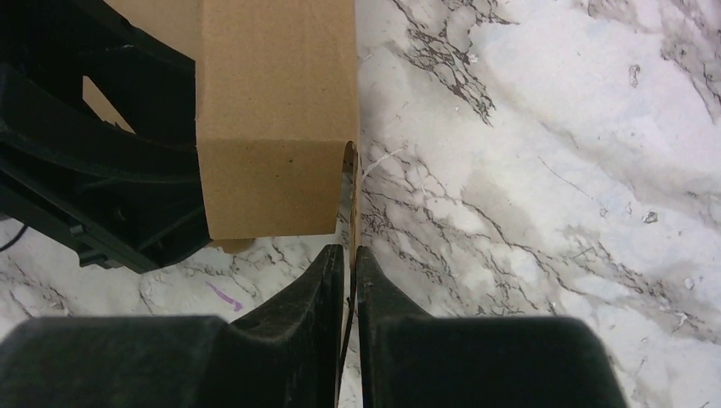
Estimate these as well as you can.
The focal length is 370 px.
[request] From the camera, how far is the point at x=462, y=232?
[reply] 20.9cm
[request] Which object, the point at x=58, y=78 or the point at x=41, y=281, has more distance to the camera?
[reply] the point at x=41, y=281
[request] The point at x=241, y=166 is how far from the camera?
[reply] 11.5cm
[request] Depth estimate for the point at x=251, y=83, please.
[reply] 11.3cm
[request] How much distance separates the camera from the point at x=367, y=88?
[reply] 21.2cm
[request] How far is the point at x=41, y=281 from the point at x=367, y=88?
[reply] 23.6cm
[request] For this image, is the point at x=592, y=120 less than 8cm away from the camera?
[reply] no
